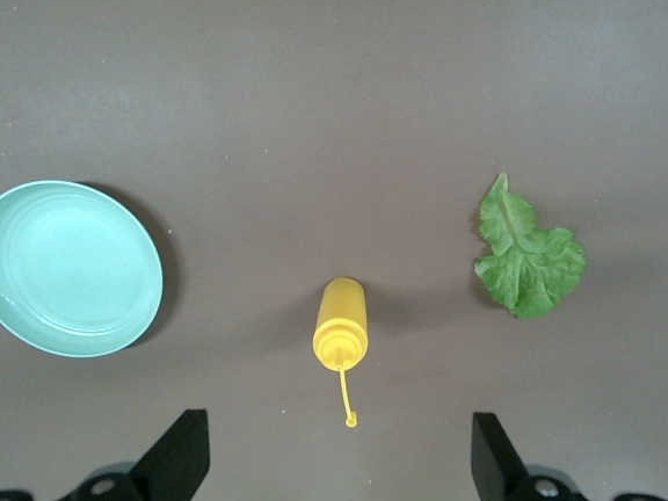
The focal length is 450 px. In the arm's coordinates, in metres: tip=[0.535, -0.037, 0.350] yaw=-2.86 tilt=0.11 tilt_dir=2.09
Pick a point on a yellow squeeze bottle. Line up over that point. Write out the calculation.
Yellow squeeze bottle: at (341, 333)
Spot straight below the gripper: (353, 242)
Offset right in the picture ≈ -0.009 m
Offset up in the picture ≈ -0.049 m
Picture right, in the arm's axes = (cos(yaw), sin(yaw)) = (cos(-2.86), sin(-2.86)) = (-0.961, -0.278)
Picture up, in the arm's axes = (-sin(yaw), cos(yaw)) = (0.278, -0.961)
Move = offset right × picture right + offset up × picture up = -0.009 × (-0.961, -0.278) + (-0.049) × (0.278, -0.961) = (-0.005, 0.050) m
Goal = tip + move = (0.535, -0.037) + (-0.005, 0.050) = (0.530, 0.013) m
Length of the move = √((-0.005)² + 0.050²) = 0.050 m
Lined up already (within 0.02 m)? 0.050 ≥ 0.02, so no
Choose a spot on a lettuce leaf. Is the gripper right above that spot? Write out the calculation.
Lettuce leaf: at (535, 266)
Spot straight below the gripper: (353, 242)
Offset right in the picture ≈ 0.208 m
Offset up in the picture ≈ -0.029 m
Picture right, in the arm's axes = (cos(yaw), sin(yaw)) = (cos(-2.86), sin(-2.86)) = (-0.961, -0.278)
Picture up, in the arm's axes = (-sin(yaw), cos(yaw)) = (0.278, -0.961)
Move = offset right × picture right + offset up × picture up = 0.208 × (-0.961, -0.278) + (-0.029) × (0.278, -0.961) = (-0.208, -0.030) m
Goal = tip + move = (0.535, -0.037) + (-0.208, -0.030) = (0.327, -0.067) m
Length of the move = √((-0.208)² + (-0.030)²) = 0.210 m
Lined up (within 0.02 m)? 0.210 ≥ 0.02, so no
